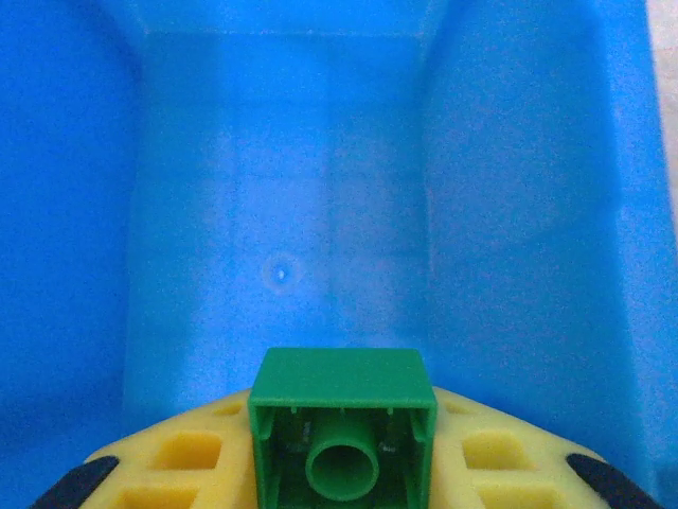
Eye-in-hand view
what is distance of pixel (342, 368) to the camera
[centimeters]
7.7
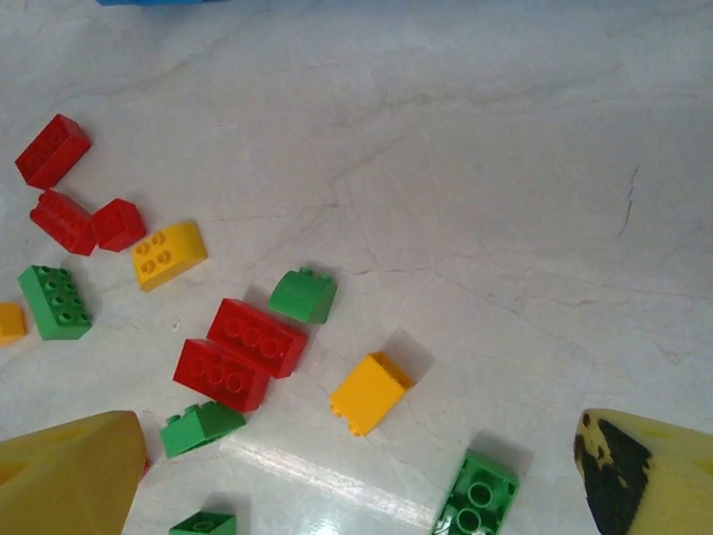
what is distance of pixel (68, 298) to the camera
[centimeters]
36.8
